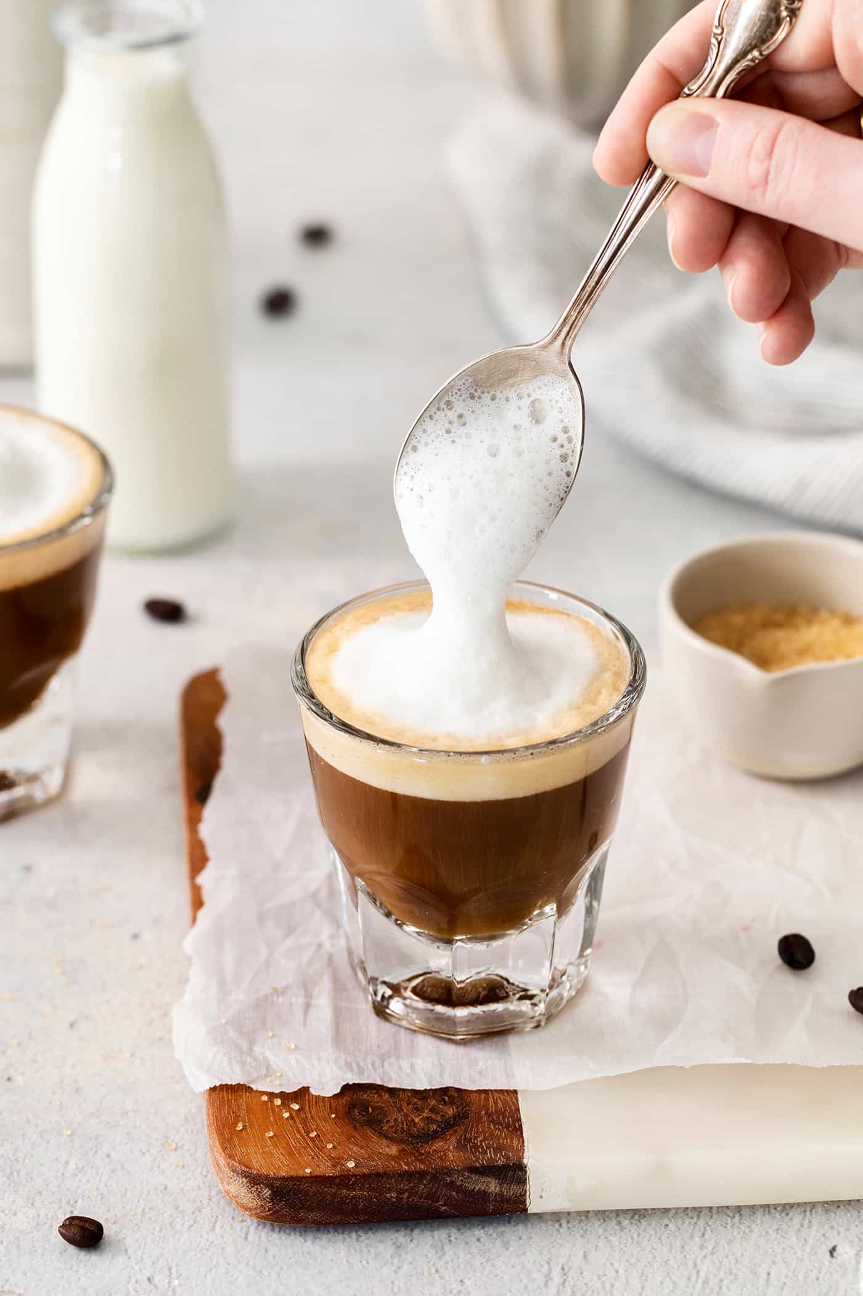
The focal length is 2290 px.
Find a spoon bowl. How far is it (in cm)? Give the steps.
Pixel: (511, 379)
Opposite edges: (432, 396), (580, 385)
Size in pixels = sqrt((580 - 432)^2 + (396 - 385)^2) = 148 px
Physical size ≈ 3.4 cm
Distance from the camera = focal length * physical size / size in pixels = 2290 * 3.4 / 148 = 52.6 cm
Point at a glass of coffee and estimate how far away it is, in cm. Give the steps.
Pixel: (472, 823)
Opposite edges: (464, 1037), (518, 582)
Size in pixels = sqrt((518 - 464)^2 + (1037 - 582)^2) = 458 px
Physical size ≈ 10.3 cm
Distance from the camera = focal length * physical size / size in pixels = 2290 * 10.3 / 458 = 51.5 cm
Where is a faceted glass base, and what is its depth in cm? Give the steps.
Pixel: (473, 963)
Opposite edges: (354, 966), (590, 955)
Size in pixels = sqrt((590 - 354)^2 + (966 - 955)^2) = 236 px
Physical size ≈ 5.5 cm
Distance from the camera = focal length * physical size / size in pixels = 2290 * 5.5 / 236 = 53.4 cm
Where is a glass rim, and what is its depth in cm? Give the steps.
Pixel: (490, 753)
Opposite edges: (290, 681), (643, 688)
Size in pixels = sqrt((643 - 290)^2 + (688 - 681)^2) = 353 px
Physical size ≈ 7.7 cm
Distance from the camera = focal length * physical size / size in pixels = 2290 * 7.7 / 353 = 50.0 cm
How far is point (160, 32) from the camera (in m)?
0.683
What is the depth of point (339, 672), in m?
0.514
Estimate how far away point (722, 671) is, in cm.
59.5
